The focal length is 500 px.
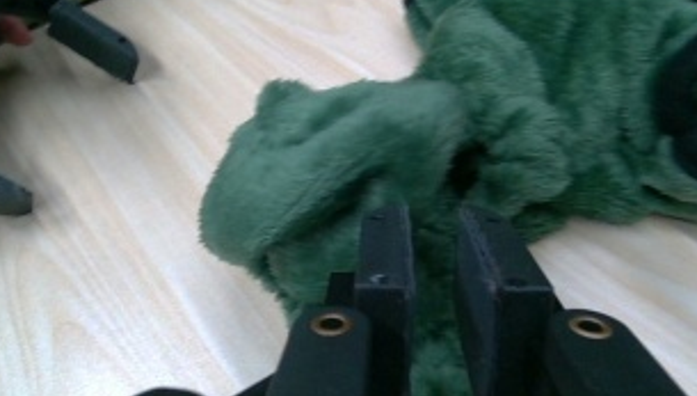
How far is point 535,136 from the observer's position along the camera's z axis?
152 millimetres

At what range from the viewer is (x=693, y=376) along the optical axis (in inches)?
5.29

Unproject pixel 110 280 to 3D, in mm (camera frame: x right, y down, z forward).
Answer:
(-88, 31, 191)

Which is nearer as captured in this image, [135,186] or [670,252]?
[670,252]

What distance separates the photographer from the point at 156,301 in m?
0.182

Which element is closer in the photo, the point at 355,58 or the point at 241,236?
the point at 241,236

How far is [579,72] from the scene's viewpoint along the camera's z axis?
0.161 metres

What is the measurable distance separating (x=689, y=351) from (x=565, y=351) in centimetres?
10.9

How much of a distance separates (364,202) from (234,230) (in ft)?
0.124

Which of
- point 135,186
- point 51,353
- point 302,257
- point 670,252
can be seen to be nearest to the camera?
point 302,257

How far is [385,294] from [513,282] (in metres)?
0.020

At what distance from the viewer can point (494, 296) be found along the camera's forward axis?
0.072m

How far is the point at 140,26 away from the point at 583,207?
253mm

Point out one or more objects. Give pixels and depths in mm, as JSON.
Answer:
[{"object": "green fleece", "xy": [583, 81], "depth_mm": 159}]

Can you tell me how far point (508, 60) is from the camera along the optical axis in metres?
0.168

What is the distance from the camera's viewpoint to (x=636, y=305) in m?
0.149

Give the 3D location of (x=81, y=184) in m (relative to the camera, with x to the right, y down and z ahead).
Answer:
(-0.116, -0.006, 0.224)

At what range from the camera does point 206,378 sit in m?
0.161
